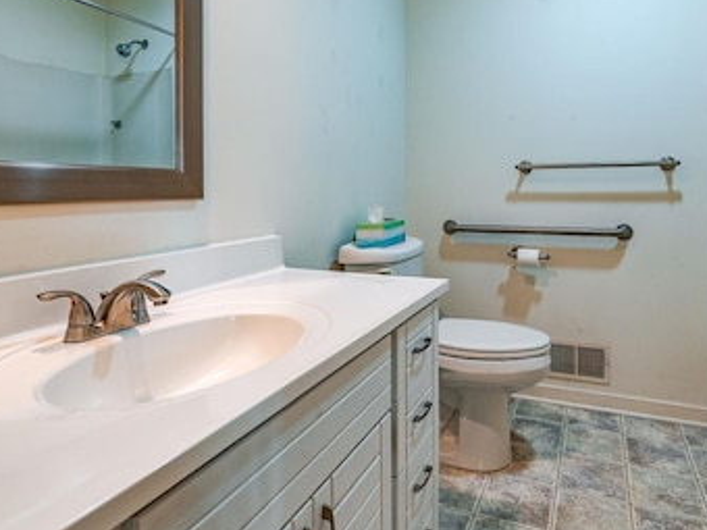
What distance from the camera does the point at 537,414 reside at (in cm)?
192

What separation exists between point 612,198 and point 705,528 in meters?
1.14

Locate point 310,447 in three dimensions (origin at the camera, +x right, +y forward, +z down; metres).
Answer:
(-0.05, 0.70, 0.25)

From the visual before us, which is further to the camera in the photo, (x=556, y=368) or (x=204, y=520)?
(x=556, y=368)

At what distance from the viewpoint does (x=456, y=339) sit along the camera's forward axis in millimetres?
1583

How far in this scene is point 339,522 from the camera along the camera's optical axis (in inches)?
30.9

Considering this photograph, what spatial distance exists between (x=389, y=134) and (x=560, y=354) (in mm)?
1250

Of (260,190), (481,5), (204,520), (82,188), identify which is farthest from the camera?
(481,5)

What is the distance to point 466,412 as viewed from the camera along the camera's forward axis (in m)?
1.60

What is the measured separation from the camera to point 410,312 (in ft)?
3.08

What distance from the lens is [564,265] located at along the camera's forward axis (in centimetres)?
188

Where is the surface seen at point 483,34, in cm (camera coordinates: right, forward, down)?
(62, 189, -109)

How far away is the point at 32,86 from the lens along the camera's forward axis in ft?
2.76

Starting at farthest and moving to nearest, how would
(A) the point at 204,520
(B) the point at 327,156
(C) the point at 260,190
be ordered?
1. (B) the point at 327,156
2. (C) the point at 260,190
3. (A) the point at 204,520

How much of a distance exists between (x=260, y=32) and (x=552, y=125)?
1.29m

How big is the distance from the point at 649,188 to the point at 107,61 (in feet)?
6.18

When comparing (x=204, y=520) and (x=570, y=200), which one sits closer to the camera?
(x=204, y=520)

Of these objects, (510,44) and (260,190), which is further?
(510,44)

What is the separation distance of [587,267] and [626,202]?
32 centimetres

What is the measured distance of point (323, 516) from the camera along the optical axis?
0.74m

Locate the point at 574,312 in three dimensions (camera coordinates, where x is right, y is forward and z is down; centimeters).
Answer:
(99, 189, 20)

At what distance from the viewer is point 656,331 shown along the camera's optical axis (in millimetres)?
1758

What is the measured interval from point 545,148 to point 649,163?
1.39 ft
